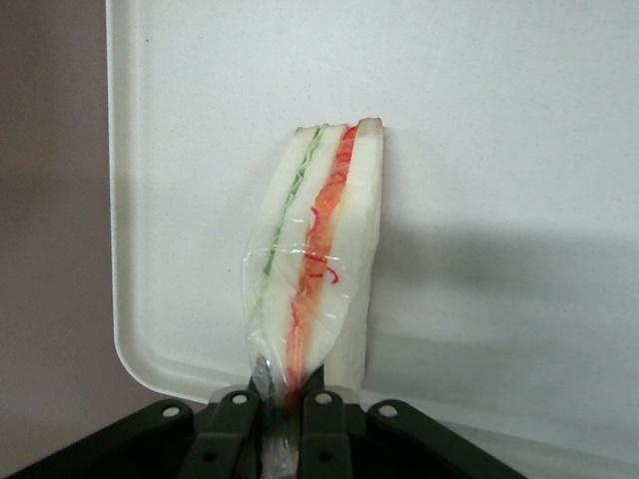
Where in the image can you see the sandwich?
[319, 250]

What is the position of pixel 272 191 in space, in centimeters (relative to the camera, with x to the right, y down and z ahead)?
(-2.2, -2.4, 17.2)

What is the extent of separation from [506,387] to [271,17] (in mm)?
233

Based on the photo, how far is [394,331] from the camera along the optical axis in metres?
0.219

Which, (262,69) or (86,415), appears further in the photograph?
(86,415)

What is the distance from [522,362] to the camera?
208 mm

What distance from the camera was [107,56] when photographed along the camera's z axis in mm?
222

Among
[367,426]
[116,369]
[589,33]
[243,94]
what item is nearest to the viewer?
[367,426]

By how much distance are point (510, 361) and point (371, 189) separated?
0.419 feet

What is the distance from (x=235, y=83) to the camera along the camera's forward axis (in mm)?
206

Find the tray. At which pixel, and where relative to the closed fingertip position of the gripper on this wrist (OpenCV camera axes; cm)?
[499, 150], offset (9.8, -9.8, 2.3)

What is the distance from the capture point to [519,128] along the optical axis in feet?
0.599

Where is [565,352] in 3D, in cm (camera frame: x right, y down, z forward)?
(12.8, 5.7, 20.2)

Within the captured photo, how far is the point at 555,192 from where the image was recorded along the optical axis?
7.31 inches

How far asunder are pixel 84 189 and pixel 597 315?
30.3 centimetres

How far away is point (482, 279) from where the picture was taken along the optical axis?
20.2cm

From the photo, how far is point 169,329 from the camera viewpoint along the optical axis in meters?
0.251

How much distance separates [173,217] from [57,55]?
4.59 inches

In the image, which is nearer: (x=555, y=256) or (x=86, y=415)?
(x=555, y=256)
